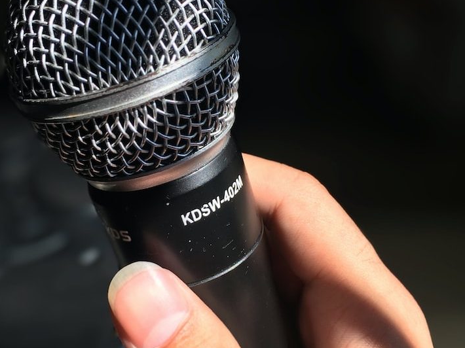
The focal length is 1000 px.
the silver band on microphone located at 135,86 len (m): 0.05
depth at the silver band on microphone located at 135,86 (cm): 22
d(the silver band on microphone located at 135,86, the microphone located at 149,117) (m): 0.01
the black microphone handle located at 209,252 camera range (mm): 246
